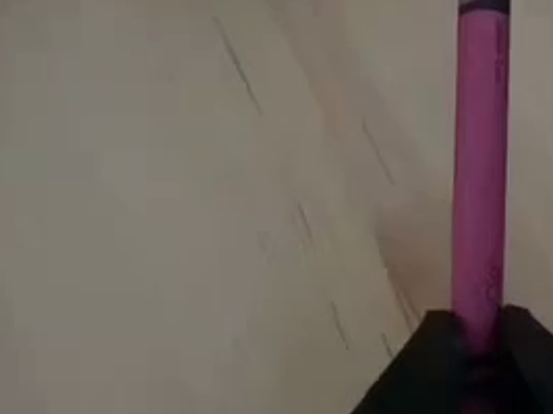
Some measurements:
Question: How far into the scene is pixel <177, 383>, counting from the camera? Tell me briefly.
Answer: About 6.5 inches from the camera.

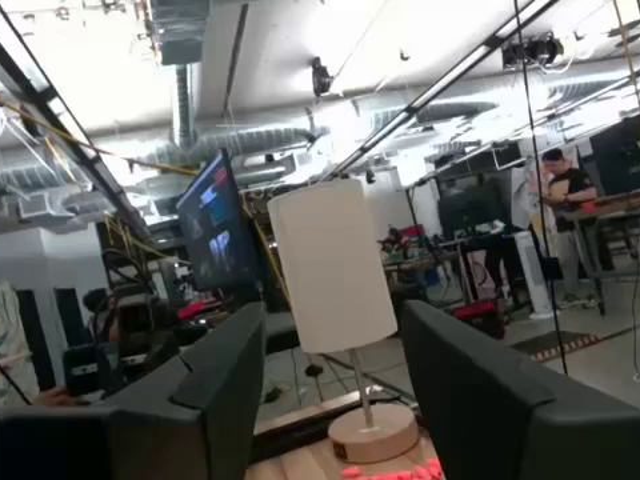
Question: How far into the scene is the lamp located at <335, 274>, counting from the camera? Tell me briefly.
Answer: About 25.1 inches from the camera.

